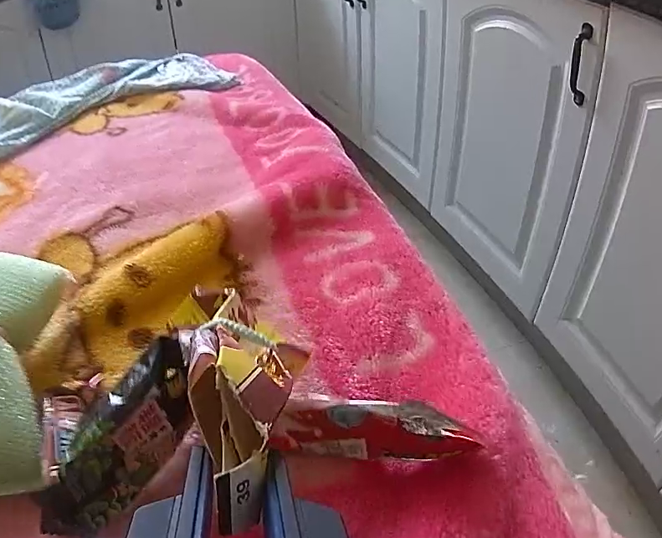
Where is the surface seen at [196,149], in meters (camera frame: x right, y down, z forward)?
(-0.110, -0.103, 0.416)

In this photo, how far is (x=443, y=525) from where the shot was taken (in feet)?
0.538

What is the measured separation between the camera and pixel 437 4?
0.947m

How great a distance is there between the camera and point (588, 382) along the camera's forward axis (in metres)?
0.802

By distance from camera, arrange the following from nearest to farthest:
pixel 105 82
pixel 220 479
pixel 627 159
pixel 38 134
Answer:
1. pixel 220 479
2. pixel 38 134
3. pixel 105 82
4. pixel 627 159

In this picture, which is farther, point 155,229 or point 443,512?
point 155,229

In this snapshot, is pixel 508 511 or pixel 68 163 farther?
pixel 68 163

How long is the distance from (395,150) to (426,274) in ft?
3.558

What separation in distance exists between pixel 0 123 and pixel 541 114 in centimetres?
78.5

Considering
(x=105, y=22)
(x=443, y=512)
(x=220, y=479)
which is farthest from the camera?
(x=105, y=22)

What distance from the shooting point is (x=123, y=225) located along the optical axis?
326 millimetres

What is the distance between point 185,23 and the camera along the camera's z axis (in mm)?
1485

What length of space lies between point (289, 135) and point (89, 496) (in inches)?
13.46

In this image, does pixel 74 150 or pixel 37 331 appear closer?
pixel 37 331

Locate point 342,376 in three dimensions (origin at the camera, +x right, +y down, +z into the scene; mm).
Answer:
(6, 48, 230)

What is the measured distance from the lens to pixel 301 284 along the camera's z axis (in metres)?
0.281

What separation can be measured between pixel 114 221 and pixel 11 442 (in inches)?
7.75

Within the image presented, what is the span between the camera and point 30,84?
4.453 ft

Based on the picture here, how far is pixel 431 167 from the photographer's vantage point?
117.3 centimetres

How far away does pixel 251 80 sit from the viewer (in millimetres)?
562

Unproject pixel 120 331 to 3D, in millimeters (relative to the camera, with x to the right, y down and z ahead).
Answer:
(-108, 31, 248)

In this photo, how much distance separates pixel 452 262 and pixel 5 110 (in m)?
0.988

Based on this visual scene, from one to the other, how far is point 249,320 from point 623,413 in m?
0.737
